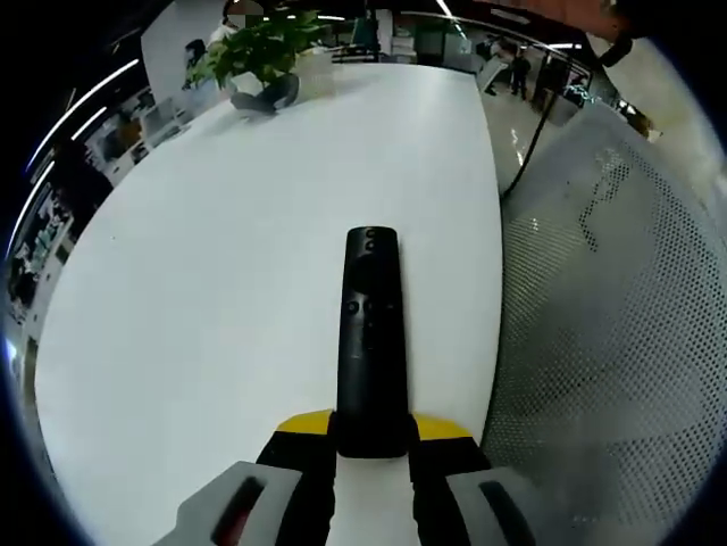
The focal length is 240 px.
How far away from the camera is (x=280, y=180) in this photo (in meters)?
0.235

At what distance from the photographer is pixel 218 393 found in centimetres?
12.5

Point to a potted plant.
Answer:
(264, 63)

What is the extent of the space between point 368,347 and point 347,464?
6.7 cm

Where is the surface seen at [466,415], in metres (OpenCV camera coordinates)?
(0.052, 0.071, 0.116)

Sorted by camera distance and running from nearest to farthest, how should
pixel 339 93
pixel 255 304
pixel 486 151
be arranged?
1. pixel 255 304
2. pixel 486 151
3. pixel 339 93

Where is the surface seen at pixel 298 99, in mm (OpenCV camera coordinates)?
(-193, -478, 442)

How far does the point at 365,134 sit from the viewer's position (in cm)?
28.8

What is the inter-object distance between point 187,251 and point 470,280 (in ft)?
0.864

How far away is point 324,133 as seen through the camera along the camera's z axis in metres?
0.298

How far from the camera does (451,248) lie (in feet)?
0.581

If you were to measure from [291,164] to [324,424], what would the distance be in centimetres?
27.9

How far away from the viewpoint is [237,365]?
13.5cm

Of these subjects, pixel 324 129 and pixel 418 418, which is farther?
pixel 324 129

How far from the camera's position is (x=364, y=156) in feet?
0.826

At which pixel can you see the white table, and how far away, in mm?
(205, 296), 163 mm

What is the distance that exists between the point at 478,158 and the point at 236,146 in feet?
1.269

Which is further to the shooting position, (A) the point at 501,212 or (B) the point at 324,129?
(B) the point at 324,129

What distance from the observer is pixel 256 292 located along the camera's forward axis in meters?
0.162

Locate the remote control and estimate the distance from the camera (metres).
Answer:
[369, 330], 0.124 metres
